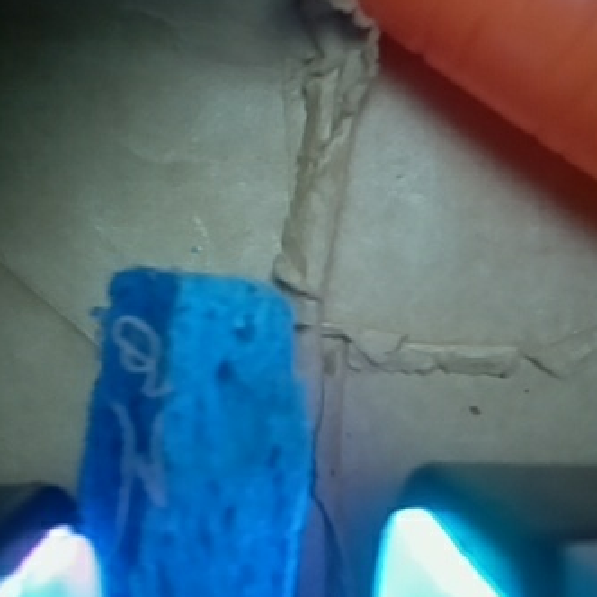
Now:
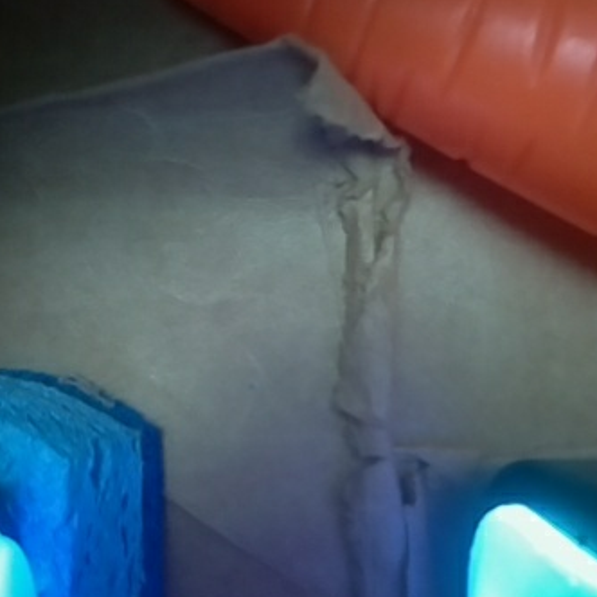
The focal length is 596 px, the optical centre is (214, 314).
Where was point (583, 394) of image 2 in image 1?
[506, 296]
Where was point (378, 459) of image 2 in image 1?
[306, 327]
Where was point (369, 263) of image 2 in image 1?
[324, 140]
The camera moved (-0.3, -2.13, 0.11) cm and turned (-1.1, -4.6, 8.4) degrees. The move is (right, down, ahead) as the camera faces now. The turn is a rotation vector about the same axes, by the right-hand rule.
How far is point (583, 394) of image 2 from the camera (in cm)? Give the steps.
Match in image 1: (506, 296)
Lens distortion: too large to triangulate
Depth ≈ 7.8 cm
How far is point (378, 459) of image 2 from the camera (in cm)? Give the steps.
Match in image 1: (306, 327)
Lens distortion: small
Corrected for the turn = (306, 327) rotated by (1.1, 4.6, -8.4) degrees = (356, 298)
Parallax in y = 298 − 459 = -161 px
Pixels from centre = 298 − 314 = -16 px
Depth = (focal length × move down − pixels from centre × move ahead) / parallax = (596 × (-2.13) − (-16) × 0.11) / (-161) = (-1269.48 − (-1.76)) / (-161) = -1267.72 / (-161) = 7.9 cm
